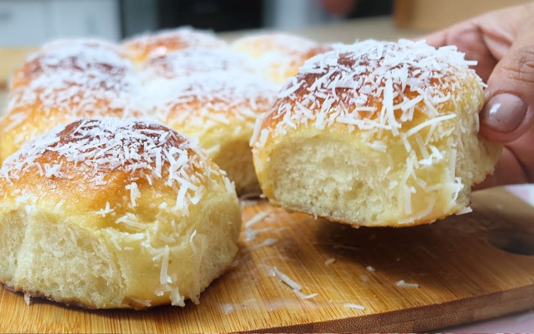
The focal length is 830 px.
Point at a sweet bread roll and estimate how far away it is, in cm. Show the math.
Position in the image: (377, 136)
Opposite edges: (255, 153), (477, 119)
Size in the image = sqrt((477 - 255)^2 + (153 - 119)^2) = 225 px
True size ≈ 7.3 cm
Depth = focal length * true size / size in the image = 830 * 7.3 / 225 = 26.9 cm
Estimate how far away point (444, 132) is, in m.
0.257
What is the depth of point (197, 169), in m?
0.273
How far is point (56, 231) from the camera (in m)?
0.252
